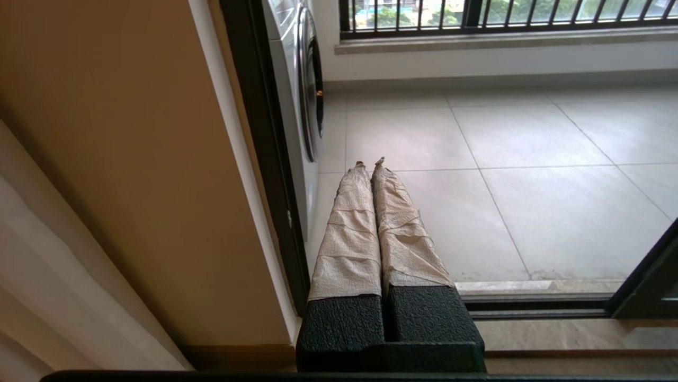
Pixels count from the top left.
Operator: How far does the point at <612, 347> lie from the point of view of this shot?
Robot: ~90.0 cm
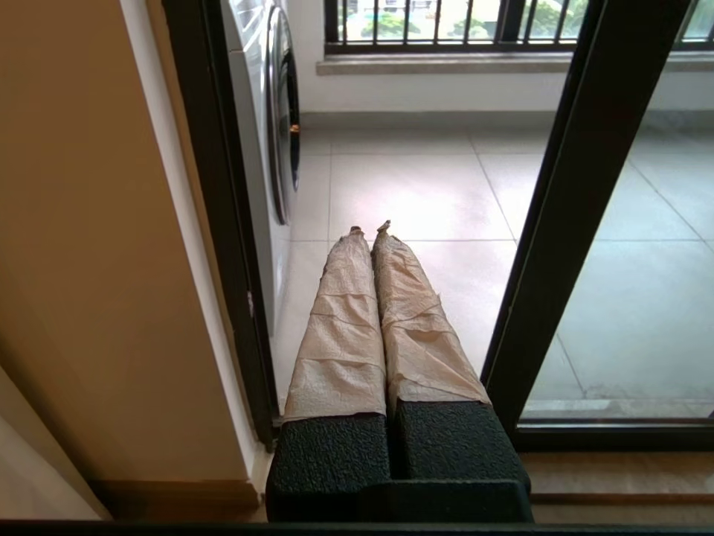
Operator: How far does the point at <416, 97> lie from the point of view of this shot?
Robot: ~211.9 cm
